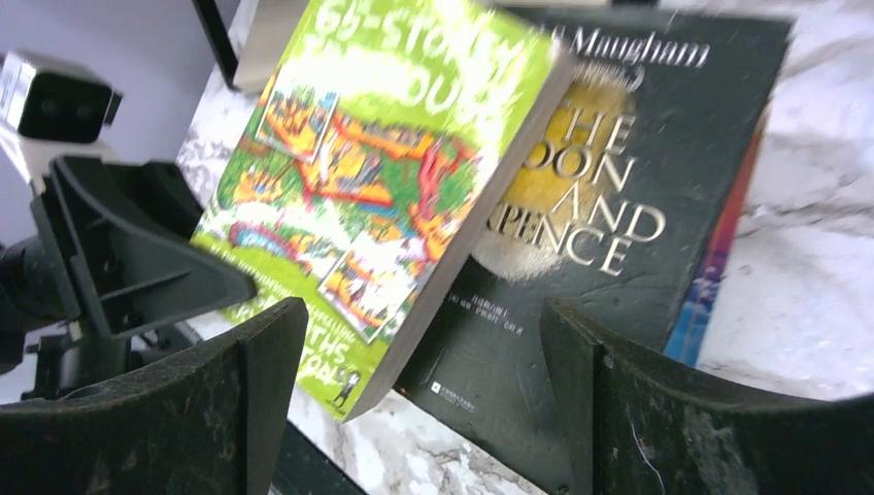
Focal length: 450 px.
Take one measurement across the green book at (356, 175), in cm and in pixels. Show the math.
Real size ≈ 13.1 cm
Endpoints: (254, 114), (473, 245)
Size in pixels = √((473 - 254)² + (245 - 114)²) = 255 px
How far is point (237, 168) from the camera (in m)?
0.23
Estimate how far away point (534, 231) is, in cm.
21.1
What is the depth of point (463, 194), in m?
0.19
